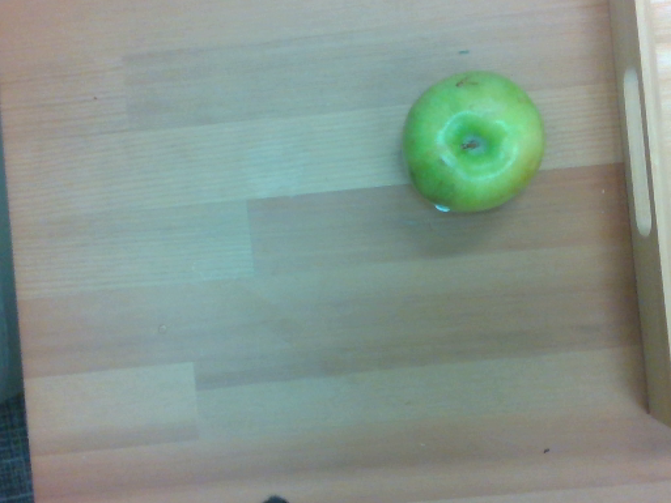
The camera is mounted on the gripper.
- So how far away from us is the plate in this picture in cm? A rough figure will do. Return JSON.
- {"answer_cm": null}
- Check whether the distance from the camera to the surface at [284, 34] is below 23 centimetres. Return JSON.
- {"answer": false}
- is there a yellow-green apple here
Return JSON.
- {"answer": true}
